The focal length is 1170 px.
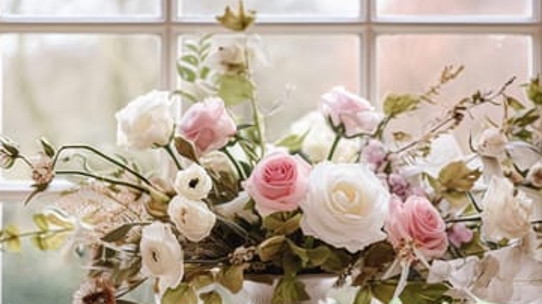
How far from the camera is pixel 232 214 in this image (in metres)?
1.60

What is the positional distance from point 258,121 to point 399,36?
37 centimetres

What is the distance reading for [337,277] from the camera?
62.6 inches

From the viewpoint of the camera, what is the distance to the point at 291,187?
1.50m

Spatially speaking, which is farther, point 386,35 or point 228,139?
point 386,35

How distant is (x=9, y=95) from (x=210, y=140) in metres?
0.51

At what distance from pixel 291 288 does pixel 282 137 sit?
40cm

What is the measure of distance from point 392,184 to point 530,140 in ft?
0.72

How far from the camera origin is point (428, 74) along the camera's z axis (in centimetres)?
192

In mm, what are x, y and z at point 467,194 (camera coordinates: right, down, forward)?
(268, 58, 1589)

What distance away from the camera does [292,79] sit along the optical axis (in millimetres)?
1943

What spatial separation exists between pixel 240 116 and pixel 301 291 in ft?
1.37

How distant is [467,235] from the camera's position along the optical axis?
159 cm

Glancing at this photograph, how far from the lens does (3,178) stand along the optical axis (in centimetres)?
191

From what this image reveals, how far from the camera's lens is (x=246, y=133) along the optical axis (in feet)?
5.90

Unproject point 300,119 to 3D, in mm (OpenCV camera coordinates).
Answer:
(48, -53, 1906)

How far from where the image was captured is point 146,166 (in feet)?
6.21

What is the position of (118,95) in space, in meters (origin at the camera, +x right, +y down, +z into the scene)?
(-0.25, -0.09, 1.92)

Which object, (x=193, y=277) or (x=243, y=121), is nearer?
(x=193, y=277)

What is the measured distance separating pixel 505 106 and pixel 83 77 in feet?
2.30

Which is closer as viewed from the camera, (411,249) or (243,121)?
(411,249)
